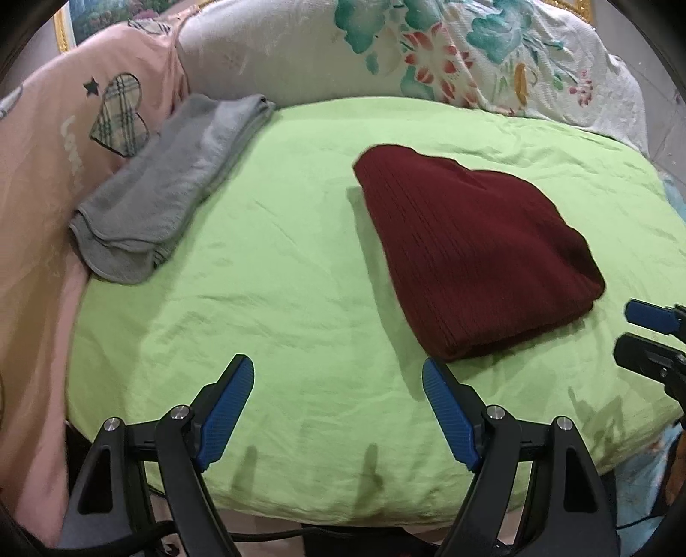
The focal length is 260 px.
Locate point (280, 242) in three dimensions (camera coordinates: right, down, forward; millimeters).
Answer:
(-71, -55, 316)

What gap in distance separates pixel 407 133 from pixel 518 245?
0.349 metres

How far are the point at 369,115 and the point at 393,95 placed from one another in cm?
11.5

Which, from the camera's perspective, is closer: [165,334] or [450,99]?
[165,334]

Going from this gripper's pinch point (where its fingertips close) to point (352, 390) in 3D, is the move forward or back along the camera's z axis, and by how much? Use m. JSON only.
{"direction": "forward", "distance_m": 0.074}

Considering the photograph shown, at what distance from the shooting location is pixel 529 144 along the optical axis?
39.2 cm

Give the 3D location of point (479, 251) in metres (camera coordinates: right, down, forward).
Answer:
(0.113, -0.029, 0.189)

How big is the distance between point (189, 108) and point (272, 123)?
0.238 metres

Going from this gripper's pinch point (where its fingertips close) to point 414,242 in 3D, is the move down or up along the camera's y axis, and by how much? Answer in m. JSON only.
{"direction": "up", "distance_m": 0.072}

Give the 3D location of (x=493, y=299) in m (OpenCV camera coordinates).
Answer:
(0.117, 0.009, 0.174)

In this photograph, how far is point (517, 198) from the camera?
0.807ft

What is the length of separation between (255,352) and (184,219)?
25.7 cm

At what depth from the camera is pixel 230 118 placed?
445 millimetres

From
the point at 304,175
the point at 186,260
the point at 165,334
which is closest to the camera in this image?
the point at 165,334

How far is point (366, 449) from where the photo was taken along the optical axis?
176 mm

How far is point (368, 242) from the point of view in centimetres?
30.0

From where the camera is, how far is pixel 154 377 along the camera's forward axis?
0.729 ft

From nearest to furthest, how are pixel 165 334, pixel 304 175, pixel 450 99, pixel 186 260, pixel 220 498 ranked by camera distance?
pixel 220 498
pixel 165 334
pixel 186 260
pixel 304 175
pixel 450 99

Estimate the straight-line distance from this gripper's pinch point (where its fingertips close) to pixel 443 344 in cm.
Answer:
8.0

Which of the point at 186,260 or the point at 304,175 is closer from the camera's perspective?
the point at 186,260

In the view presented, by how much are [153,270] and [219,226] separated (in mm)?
122

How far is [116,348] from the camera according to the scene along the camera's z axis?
24.3cm

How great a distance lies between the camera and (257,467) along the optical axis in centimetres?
17.5

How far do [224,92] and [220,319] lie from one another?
61.5 cm

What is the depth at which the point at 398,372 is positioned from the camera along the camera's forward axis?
8.22 inches

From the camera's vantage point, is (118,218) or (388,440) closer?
(388,440)

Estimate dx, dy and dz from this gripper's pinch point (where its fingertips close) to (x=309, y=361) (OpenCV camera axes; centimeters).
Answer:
(-2.5, 3.0, 9.4)
